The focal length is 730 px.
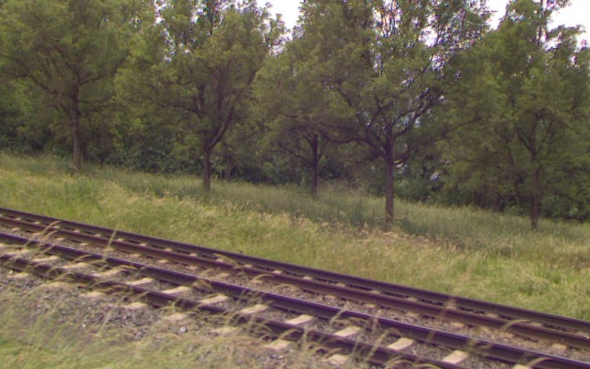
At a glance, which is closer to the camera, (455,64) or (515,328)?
(515,328)

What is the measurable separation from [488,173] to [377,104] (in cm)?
833

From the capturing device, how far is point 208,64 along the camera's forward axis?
81.4 feet

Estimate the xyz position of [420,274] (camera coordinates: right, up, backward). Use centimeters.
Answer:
(273, -187, -1570)

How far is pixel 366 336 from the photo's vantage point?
817 centimetres

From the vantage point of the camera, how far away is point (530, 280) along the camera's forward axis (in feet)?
47.3

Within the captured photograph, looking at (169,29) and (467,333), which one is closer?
(467,333)

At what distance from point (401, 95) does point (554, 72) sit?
8917mm

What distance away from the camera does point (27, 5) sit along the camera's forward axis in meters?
28.0

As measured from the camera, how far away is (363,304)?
10372 mm

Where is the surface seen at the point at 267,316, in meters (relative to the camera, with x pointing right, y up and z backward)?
(-0.33, -1.53, -8.72)

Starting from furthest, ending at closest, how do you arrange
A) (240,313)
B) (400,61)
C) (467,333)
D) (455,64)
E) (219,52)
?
(219,52) → (455,64) → (400,61) → (467,333) → (240,313)

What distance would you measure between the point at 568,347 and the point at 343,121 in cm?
1462

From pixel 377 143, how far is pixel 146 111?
9.50 metres

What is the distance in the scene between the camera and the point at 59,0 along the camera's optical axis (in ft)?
98.9

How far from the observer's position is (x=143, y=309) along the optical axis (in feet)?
26.4

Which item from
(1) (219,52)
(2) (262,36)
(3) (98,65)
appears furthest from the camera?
(3) (98,65)

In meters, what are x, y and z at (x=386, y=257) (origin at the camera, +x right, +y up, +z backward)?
(2.11, -1.63, -16.88)

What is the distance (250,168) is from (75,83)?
23593 mm

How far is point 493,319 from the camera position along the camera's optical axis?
949cm

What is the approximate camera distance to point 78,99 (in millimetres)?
31455

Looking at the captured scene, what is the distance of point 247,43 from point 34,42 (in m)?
8.20

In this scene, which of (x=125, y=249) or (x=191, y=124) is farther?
(x=191, y=124)
